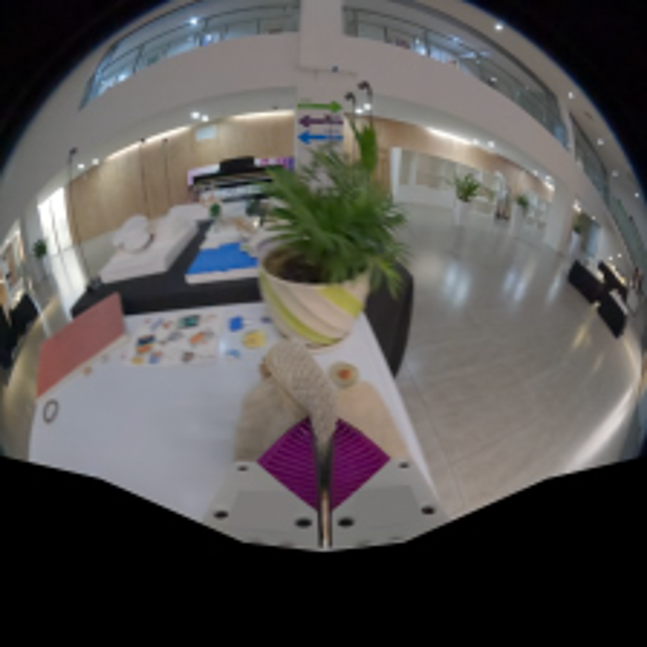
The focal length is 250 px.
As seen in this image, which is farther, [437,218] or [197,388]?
[437,218]

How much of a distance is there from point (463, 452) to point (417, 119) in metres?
5.86

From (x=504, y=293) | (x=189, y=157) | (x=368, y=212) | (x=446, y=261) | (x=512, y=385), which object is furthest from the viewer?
(x=189, y=157)

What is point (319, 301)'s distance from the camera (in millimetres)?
335

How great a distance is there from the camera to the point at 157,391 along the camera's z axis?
1.136 ft

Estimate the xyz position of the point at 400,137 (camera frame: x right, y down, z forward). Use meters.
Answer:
(1.690, -4.117, 4.285)

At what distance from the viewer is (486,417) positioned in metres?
1.16

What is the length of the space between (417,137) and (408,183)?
48.62 inches

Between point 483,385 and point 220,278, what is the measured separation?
5.118ft

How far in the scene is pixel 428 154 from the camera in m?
4.48

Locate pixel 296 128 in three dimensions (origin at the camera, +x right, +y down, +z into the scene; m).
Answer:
(-0.358, -2.495, 2.519)

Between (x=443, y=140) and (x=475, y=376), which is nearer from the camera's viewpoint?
(x=475, y=376)

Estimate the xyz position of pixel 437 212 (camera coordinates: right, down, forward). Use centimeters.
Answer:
(254.4, -246.9, 486.8)

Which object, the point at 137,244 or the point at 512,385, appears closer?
the point at 137,244

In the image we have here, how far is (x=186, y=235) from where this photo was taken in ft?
2.98

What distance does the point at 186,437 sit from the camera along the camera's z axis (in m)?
0.29

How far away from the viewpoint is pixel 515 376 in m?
1.37

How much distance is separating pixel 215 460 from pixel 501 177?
789.2 cm

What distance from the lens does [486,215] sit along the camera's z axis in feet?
17.22

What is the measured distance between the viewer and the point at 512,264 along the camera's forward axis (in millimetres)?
2978

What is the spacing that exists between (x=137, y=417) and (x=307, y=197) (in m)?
0.42

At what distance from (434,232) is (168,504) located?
4.28 meters

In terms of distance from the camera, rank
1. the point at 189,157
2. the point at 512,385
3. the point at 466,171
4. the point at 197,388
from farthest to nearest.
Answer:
the point at 466,171 > the point at 189,157 > the point at 512,385 > the point at 197,388
